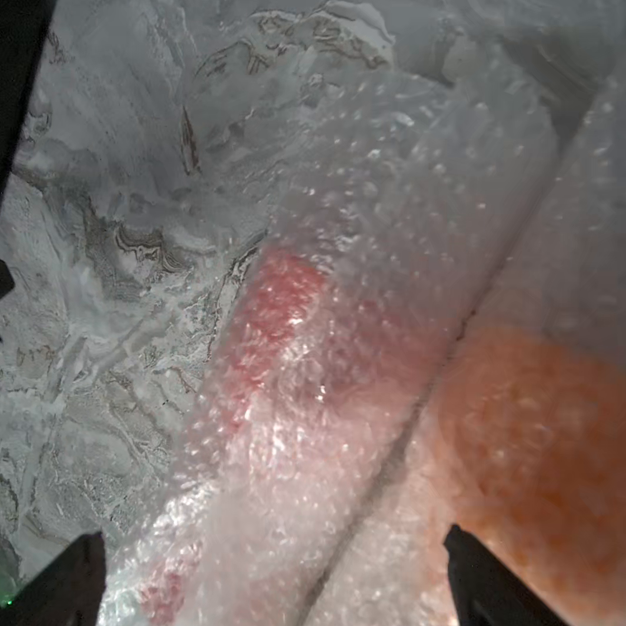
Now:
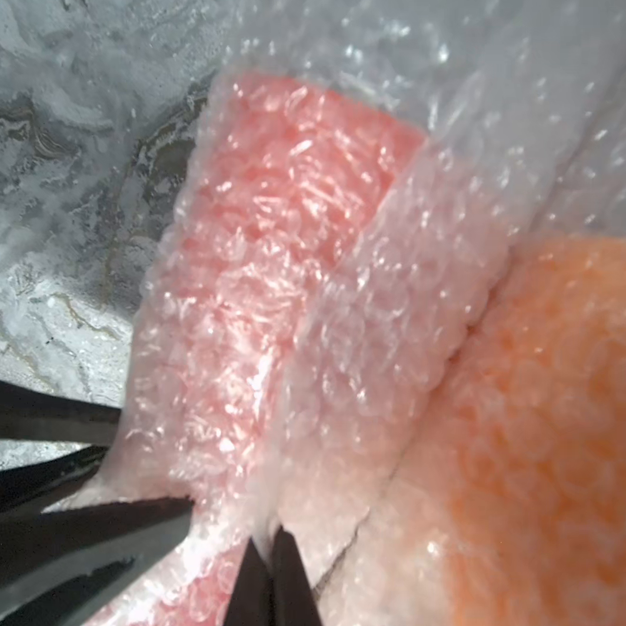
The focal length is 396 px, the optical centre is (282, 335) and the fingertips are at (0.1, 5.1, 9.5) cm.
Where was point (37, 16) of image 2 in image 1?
[168, 179]
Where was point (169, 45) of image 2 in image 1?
[255, 195]
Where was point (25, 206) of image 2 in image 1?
[153, 305]
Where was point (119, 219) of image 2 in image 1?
[218, 313]
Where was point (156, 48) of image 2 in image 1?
[247, 197]
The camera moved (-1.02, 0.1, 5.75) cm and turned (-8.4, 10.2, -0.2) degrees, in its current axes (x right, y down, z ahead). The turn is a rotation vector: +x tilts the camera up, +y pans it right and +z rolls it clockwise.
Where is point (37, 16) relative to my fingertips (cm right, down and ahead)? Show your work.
Same point in image 1: (168, 179)
Lens distortion: small
Corrected for the turn = (168, 179) rotated by (8.4, -10.2, 0.2) degrees = (75, 91)
Parallax in y = 91 - 16 = 75 px
Pixels from centre = 91 - 335 = -244 px
Depth = (focal length * move down - pixels from centre * move ahead) / parallax = (396 * 0.1 - (-244) * 5.75) / 75 = (39.6 - (-1403)) / 75 = 1442.6 / 75 = 19.2 cm
Right of the camera: about -11.9 cm
Down from the camera: about -14.5 cm
Offset = (right, down, depth) - fingertips = (-11.9, -14.5, 19.2) - (0.1, 5.1, 9.5) = (-12.0, -19.6, 9.7) cm
Would closing now pinch that exact spot? no
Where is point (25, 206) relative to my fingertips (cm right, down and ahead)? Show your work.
Same point in image 1: (153, 305)
Lens distortion: small
Corrected for the turn = (153, 305) rotated by (8.4, -10.2, 0.2) degrees = (65, 240)
Parallax in x = 65 - 25 = 40 px
Pixels from centre = 65 - 282 = -217 px
Depth = (focal length * move right - pixels from centre * move ahead) / parallax = (396 * (-1.02) - (-217) * 5.75) / 40 = (-403.92 - (-1247.75)) / 40 = 843.83 / 40 = 21.1 cm
Right of the camera: about -13.7 cm
Down from the camera: about -6.4 cm
Offset = (right, down, depth) - fingertips = (-13.7, -6.4, 21.1) - (0.1, 5.1, 9.5) = (-13.8, -11.5, 11.6) cm
Would closing now pinch that exact spot? no
